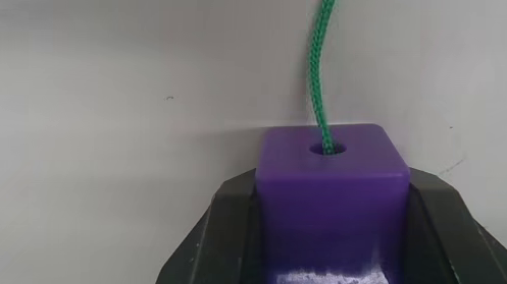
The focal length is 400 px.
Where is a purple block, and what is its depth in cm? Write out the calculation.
Pixel: (334, 209)
Edge pixels: (263, 213), (404, 210)
Apparent size = sqrt((404 - 263)**2 + (213 - 210)**2) = 141 px
Real size ~ 2.7 cm
Depth = focal length * real size / apparent size = 400 * 2.7 / 141 = 7.7 cm
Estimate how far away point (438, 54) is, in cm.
8.8
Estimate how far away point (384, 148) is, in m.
0.08
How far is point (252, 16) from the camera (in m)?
0.09
